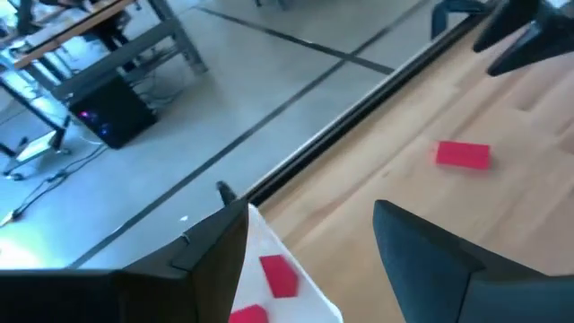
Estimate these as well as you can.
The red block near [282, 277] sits 26 centimetres from the gripper's fingertips.
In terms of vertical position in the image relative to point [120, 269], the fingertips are further up.
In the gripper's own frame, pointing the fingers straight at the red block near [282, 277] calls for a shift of 2 centimetres left and 18 centimetres down.
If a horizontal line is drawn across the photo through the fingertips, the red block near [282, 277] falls below it.
